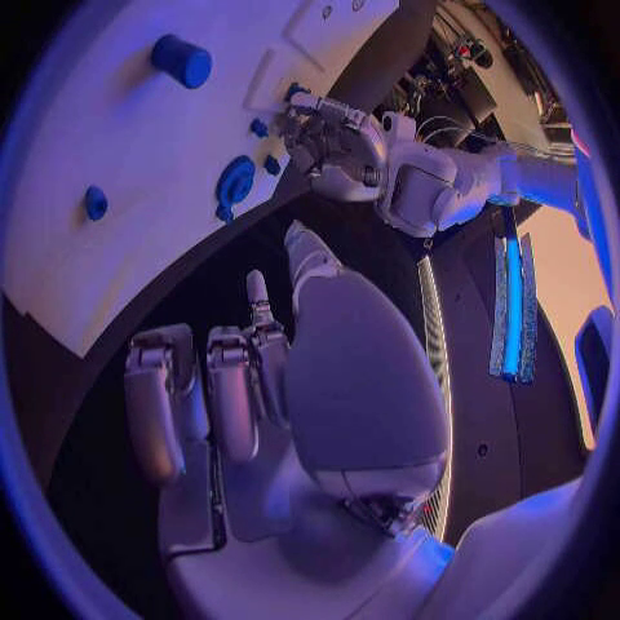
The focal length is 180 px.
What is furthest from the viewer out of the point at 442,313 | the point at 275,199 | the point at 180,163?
the point at 442,313

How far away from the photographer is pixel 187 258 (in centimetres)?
23.9

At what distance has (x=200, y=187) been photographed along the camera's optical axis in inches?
6.04

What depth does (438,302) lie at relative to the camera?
161.8 centimetres

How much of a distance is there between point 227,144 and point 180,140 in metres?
0.064

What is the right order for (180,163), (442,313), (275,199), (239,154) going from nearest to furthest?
(180,163) → (239,154) → (275,199) → (442,313)

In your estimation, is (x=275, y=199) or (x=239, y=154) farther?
(x=275, y=199)

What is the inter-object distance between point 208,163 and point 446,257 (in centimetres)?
265.7

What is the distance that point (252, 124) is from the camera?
0.480 feet

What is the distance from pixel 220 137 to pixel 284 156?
0.563 feet

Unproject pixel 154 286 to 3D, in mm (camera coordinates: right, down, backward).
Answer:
(-214, -27, -191)

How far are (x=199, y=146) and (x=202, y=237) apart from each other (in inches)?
5.03

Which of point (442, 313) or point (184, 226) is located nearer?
point (184, 226)

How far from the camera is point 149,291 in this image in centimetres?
18.4

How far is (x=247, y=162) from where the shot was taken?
0.578 ft

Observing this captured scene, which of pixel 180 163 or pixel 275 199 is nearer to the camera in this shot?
pixel 180 163

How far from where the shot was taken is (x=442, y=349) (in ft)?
4.271

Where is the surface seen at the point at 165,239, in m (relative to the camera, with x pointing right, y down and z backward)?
(-0.156, -0.063, -0.152)

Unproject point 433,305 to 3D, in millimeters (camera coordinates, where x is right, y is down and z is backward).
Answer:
(1460, -38, -1662)

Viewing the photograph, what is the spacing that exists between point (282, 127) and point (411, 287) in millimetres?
2004

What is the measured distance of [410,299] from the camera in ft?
5.302

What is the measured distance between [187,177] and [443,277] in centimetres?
244.4

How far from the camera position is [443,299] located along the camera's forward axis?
159.1 cm
